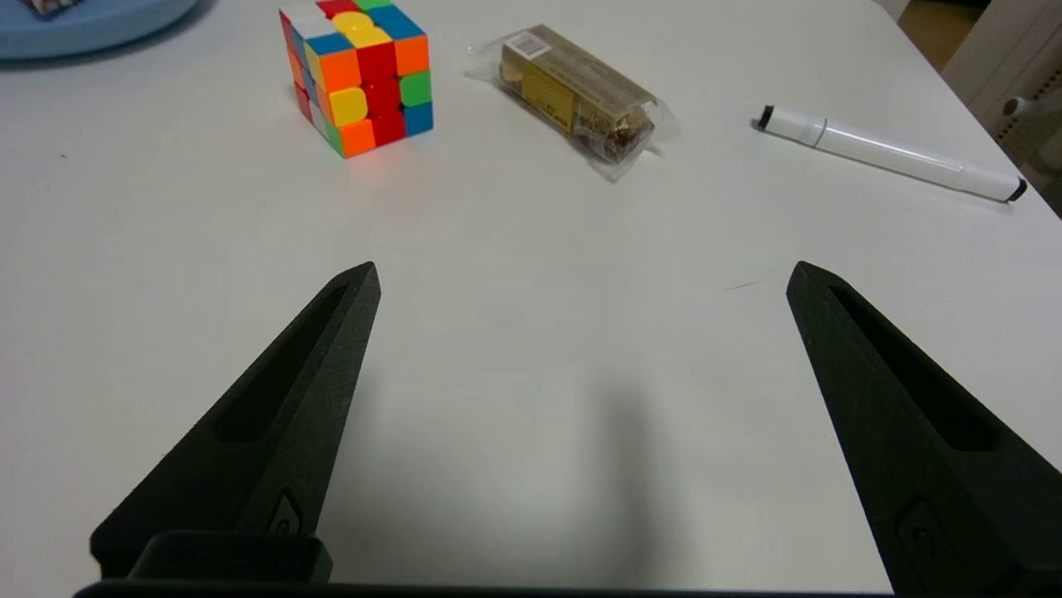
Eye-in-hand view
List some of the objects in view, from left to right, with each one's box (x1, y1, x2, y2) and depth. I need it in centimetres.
1. colorful rubik's cube: [280, 0, 433, 157]; 25.6 cm
2. gold wrapped snack bar: [470, 25, 674, 180]; 28.1 cm
3. white marker pen: [758, 105, 1028, 203]; 32.7 cm

